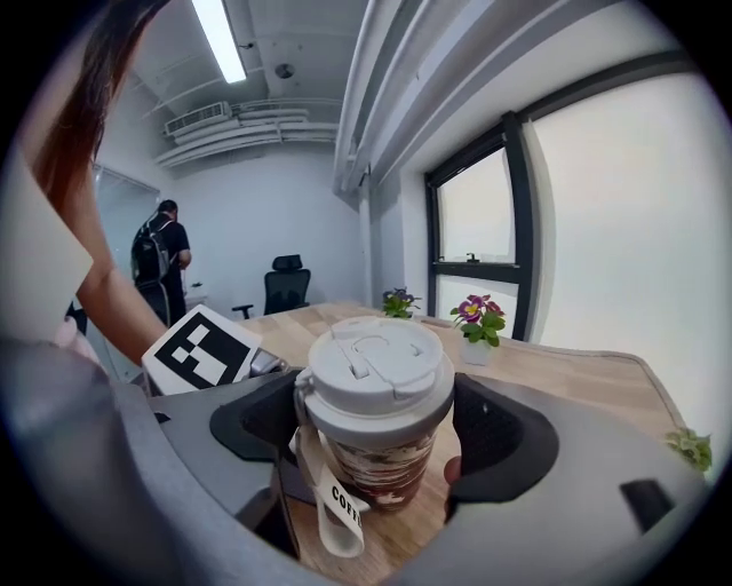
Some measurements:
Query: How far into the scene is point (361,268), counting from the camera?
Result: It's about 2243 millimeters away.
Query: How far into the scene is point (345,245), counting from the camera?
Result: It's about 2432 millimeters away.
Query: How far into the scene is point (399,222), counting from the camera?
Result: It's about 1512 millimeters away.
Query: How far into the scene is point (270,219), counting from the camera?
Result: It's about 2074 millimeters away.
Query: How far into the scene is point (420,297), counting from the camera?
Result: It's about 1607 millimeters away.
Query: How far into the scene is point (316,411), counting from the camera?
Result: It's about 57 millimeters away.
